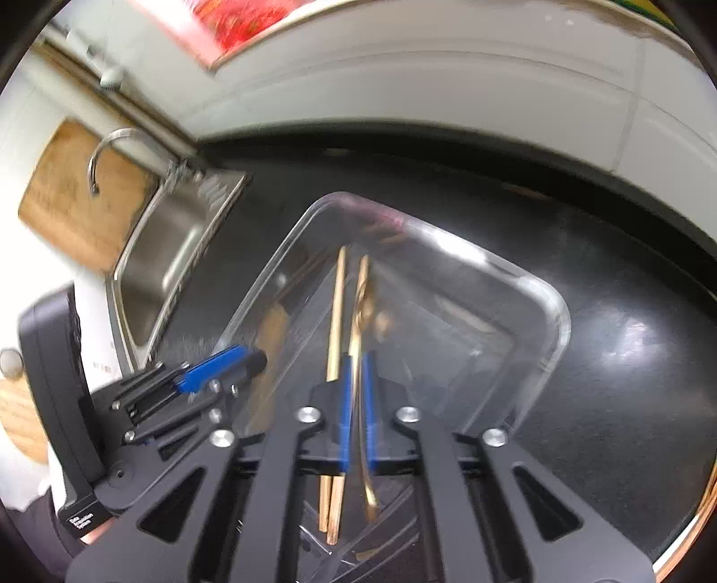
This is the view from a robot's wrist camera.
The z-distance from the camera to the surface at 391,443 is 7.1 cm.
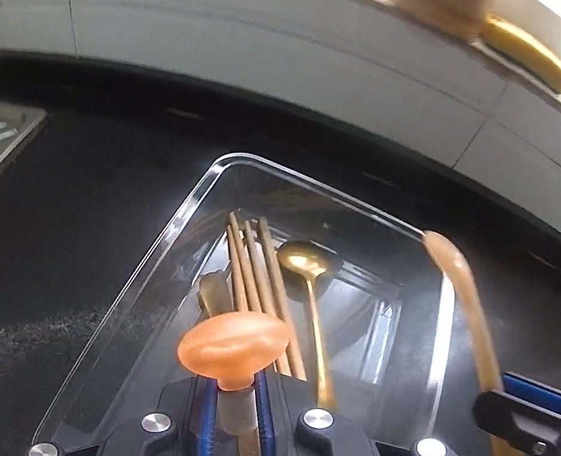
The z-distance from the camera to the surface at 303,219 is 29.9 cm.
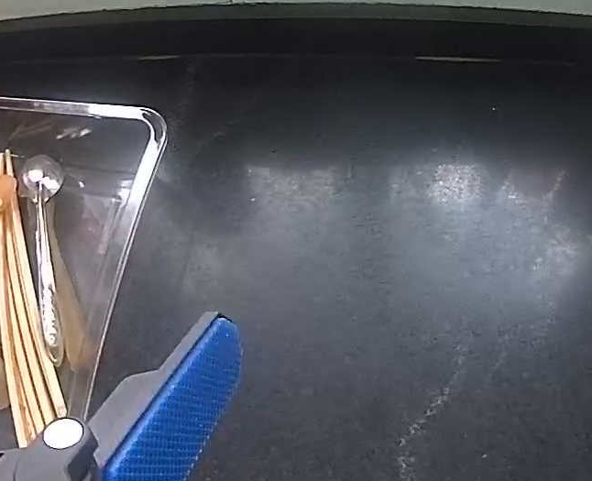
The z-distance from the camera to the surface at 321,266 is 34.9 cm.
